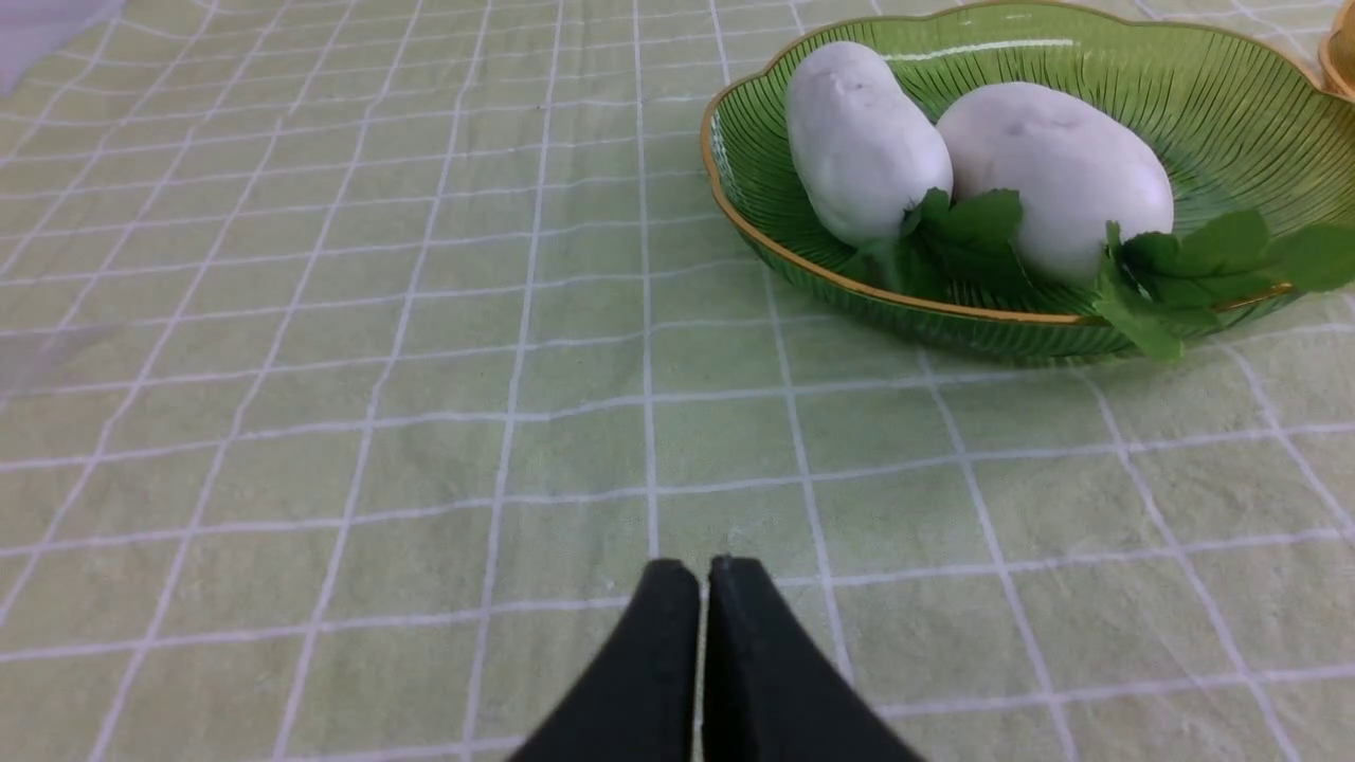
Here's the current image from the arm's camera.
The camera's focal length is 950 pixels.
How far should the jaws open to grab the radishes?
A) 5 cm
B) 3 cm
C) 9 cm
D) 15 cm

A) 5 cm

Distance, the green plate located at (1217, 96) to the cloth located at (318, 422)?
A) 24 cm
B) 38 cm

B) 38 cm

